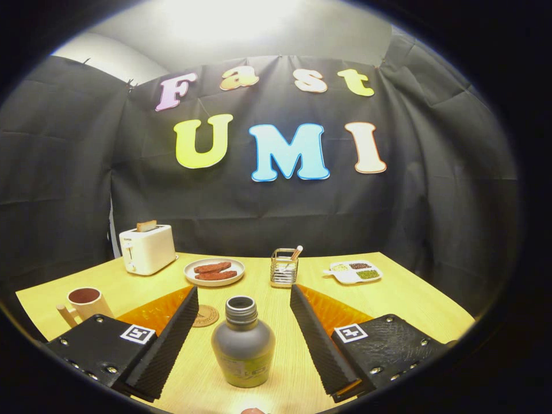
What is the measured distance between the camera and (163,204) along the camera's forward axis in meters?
0.844

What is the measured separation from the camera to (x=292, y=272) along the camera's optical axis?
50.2cm

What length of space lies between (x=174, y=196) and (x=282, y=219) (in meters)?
0.544

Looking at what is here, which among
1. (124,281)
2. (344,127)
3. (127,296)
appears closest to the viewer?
(127,296)

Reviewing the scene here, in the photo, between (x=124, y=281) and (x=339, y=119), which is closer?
(x=124, y=281)

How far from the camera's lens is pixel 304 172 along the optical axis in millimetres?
783

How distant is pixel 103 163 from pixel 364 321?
1.419m

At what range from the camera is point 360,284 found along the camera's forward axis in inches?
18.03

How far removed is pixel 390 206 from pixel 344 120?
19.58 inches

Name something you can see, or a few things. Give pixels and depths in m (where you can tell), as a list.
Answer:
- handle (67, 315)
- pale wooden table (407, 305)
- round wooden coaster (206, 316): 0.324 m

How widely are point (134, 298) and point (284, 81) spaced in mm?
1240

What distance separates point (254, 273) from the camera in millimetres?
551

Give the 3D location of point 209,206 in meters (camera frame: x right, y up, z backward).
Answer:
(-0.303, 0.006, -0.819)

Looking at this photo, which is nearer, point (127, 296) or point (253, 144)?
point (127, 296)

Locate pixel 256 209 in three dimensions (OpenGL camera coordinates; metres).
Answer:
(-0.084, -0.012, -0.801)

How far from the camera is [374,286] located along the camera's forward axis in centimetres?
43.6

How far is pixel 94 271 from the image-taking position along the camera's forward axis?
42.3cm

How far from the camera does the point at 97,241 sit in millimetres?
732
